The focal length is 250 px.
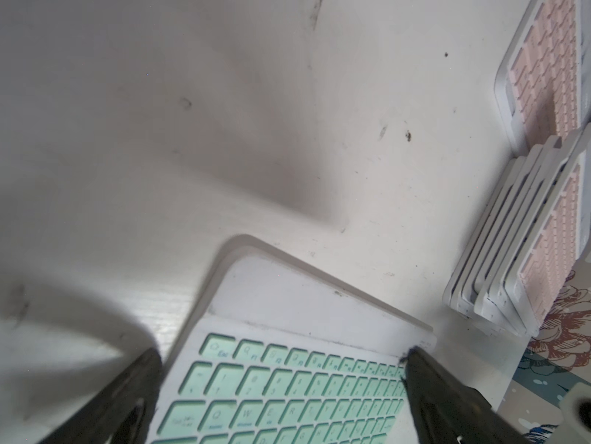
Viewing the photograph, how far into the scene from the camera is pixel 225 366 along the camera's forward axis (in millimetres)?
104

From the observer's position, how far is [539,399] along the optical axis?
25.88 inches

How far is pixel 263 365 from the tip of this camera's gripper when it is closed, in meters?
0.027

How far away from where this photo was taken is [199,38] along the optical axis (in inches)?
2.79

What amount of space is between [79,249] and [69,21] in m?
0.054

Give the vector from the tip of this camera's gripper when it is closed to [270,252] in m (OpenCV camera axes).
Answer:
(-0.006, -0.036, 0.013)

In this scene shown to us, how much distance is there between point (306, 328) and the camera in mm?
130

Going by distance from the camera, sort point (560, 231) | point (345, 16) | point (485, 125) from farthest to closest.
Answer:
1. point (560, 231)
2. point (485, 125)
3. point (345, 16)

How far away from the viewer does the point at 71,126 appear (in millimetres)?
60

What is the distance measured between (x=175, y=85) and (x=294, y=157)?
4.9 cm

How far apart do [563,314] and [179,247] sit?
0.940 metres

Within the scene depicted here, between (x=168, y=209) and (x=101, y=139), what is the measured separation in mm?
25

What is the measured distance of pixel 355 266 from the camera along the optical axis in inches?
5.90

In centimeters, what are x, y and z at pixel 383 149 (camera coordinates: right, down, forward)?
(4.6, -3.6, 13.5)

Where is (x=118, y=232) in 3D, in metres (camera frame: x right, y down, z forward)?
(-0.054, 0.003, 0.072)

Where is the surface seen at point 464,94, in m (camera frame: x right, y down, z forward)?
(0.110, -0.078, 0.167)

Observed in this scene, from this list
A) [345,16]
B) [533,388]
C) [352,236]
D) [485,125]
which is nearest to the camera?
[345,16]

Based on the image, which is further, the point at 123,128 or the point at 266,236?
the point at 266,236

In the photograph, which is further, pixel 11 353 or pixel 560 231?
pixel 560 231

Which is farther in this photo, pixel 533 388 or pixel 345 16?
pixel 533 388

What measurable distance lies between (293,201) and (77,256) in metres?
0.076

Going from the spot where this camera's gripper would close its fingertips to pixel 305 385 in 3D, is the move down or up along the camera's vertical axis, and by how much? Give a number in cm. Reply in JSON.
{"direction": "down", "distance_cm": 3.8}

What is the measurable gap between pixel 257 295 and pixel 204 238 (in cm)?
3.3

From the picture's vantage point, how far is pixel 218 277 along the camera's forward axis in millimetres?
94

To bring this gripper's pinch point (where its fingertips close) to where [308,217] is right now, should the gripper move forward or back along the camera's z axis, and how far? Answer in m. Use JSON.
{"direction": "forward", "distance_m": 0.021}

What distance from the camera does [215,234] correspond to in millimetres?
91

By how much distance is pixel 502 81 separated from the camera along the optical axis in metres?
0.188
